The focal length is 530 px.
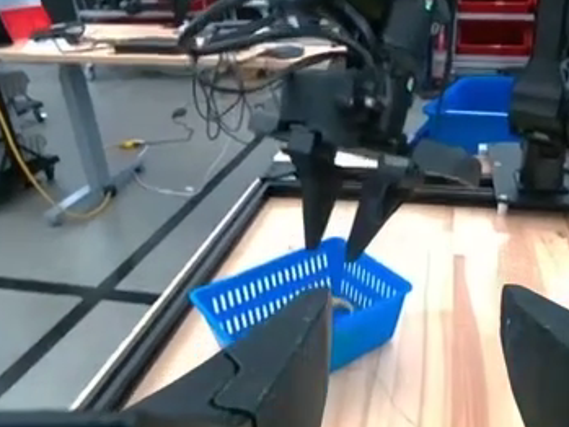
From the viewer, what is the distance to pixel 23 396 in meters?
1.65

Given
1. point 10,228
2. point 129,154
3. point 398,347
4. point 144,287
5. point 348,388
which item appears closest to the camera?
point 348,388

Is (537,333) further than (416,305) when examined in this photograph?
No

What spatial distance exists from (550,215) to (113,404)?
20.59 inches

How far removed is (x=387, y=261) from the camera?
57.0 cm

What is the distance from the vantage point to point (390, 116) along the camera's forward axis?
36.2 cm

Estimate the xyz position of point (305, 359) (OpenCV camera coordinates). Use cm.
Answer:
(0.4, 2.3, 8.3)

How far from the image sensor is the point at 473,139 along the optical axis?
1.80 meters

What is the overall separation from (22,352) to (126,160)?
1581 millimetres

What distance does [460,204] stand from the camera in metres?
0.67

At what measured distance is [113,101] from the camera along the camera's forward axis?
4.39m

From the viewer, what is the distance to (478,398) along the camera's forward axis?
384 millimetres

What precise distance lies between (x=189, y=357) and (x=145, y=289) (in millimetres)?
1690

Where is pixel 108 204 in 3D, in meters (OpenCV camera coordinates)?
(-0.861, -0.043, 2.813)

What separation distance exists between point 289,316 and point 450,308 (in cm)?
43.1

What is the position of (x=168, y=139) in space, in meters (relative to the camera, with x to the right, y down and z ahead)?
(-0.723, -0.476, 3.570)

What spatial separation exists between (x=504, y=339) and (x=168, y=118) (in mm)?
3968

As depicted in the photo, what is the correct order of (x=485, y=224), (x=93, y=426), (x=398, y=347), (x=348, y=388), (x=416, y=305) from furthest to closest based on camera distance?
(x=485, y=224), (x=416, y=305), (x=398, y=347), (x=348, y=388), (x=93, y=426)

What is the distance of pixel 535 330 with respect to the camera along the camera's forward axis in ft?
0.27

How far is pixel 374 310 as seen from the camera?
412 mm

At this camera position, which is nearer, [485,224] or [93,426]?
[93,426]

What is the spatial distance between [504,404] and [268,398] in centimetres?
37.2

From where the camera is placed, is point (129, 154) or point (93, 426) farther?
point (129, 154)
